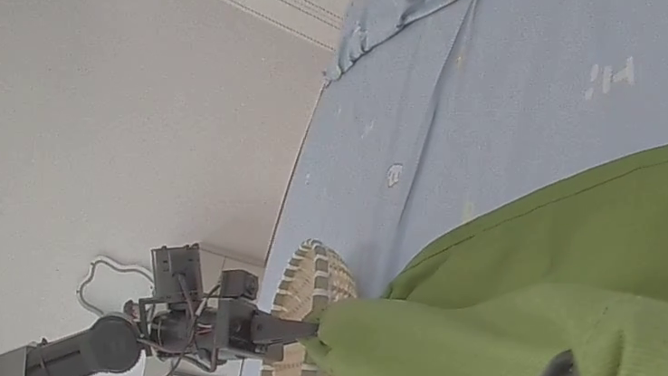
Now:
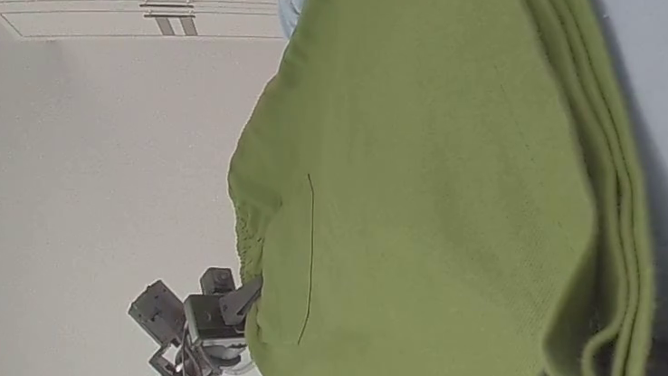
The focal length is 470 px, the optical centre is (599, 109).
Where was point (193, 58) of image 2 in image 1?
[210, 16]
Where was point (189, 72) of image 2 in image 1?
[200, 27]
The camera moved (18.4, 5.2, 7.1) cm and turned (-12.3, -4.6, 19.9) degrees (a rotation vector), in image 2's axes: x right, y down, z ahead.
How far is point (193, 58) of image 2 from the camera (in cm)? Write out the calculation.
Match in image 1: (210, 16)
Lens distortion: too large to triangulate
Depth by eye ≈ 211.9 cm
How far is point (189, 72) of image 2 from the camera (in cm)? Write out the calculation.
Match in image 1: (200, 27)
Lens distortion: too large to triangulate
Depth by eye ≈ 212.4 cm
